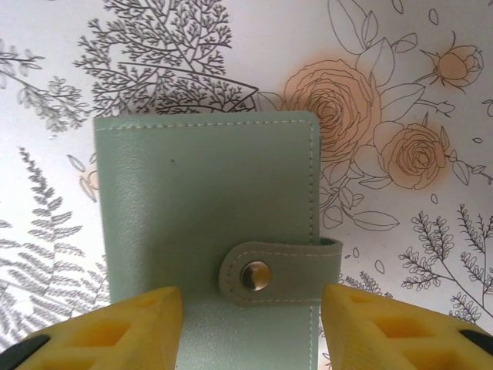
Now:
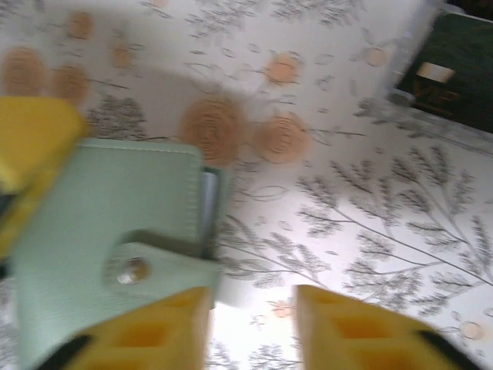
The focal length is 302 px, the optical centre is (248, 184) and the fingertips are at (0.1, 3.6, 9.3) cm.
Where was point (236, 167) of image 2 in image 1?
[347, 173]
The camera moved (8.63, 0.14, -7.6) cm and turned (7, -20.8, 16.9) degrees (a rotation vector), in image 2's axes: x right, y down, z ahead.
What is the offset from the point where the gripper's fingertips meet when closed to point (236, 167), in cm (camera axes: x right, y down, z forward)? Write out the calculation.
In image 1: (347, 173)
Lens distortion: small
Corrected for the turn = (347, 173) rotated by (-7, 20.8, -16.9) degrees = (486, 158)
Disparity in x = 486 - 236 = 250 px
Pixels from centre = 486 - 248 = 238 px
Depth = (focal length · move right - pixels from centre · move ahead) / disparity = (302 · 8.63 - 238 · (-7.6)) / 250 = (2606.26 - (-1808.8)) / 250 = 4415.06 / 250 = 17.7 cm
Right of the camera = (x - centre x) · depth / focal length = (236 - 248) · 17.7 / 302 = -0.7 cm
Down from the camera = (y - centre y) · depth / focal length = (167 - 184) · 17.7 / 302 = -1.0 cm
From the fingertips = (right, down, depth) - fingertips = (-0.7, -1.0, 17.7) - (0.1, 3.6, 9.3) = (-0.8, -4.6, 8.4) cm
Between the fingers? no
